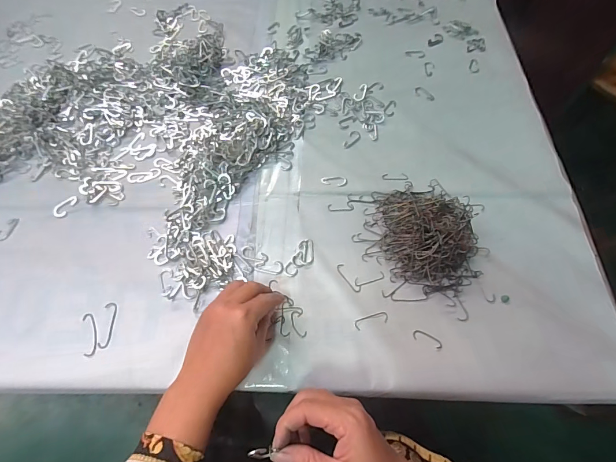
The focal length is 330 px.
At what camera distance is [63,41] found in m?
0.653

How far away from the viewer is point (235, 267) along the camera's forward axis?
436mm

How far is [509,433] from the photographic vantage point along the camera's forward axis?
1243mm

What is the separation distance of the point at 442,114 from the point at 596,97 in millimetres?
602

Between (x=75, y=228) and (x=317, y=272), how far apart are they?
0.344m

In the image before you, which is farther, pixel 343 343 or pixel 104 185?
pixel 104 185

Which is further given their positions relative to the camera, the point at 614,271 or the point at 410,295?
the point at 614,271

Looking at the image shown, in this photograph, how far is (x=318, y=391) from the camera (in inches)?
11.80

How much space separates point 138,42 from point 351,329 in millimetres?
661

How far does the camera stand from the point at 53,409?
1.168m

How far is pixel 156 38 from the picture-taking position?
656 millimetres

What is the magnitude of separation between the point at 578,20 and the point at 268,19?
64.7cm

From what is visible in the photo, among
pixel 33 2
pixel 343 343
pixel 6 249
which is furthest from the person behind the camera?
pixel 33 2

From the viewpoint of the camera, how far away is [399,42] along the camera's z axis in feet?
2.095

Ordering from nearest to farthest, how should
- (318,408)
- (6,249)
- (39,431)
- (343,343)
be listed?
(318,408) → (343,343) → (6,249) → (39,431)

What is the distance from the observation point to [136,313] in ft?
1.357

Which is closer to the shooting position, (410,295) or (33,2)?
(410,295)

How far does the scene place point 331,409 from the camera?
0.878 feet

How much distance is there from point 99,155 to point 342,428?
0.521m

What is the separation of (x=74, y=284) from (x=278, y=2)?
655 mm

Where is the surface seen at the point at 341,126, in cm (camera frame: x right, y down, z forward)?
(5.4, -17.2, 54.8)

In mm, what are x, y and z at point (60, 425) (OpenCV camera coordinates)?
(-862, 679, 1164)

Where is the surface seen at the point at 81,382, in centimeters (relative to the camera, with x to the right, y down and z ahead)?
(-25.8, 17.2, 38.1)
